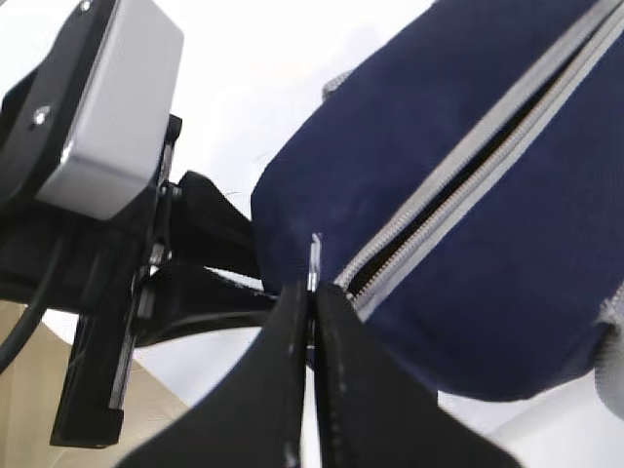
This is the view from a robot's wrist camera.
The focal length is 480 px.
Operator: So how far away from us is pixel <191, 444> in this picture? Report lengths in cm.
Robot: 6.0 cm.
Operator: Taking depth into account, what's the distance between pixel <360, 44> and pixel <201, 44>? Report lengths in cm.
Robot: 17.1 cm.
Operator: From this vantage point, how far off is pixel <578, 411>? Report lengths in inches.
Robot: 12.7 in.
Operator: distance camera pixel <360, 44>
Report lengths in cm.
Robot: 47.4 cm.
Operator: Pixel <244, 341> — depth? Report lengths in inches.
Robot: 15.1 in.
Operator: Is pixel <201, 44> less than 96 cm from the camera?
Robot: Yes.
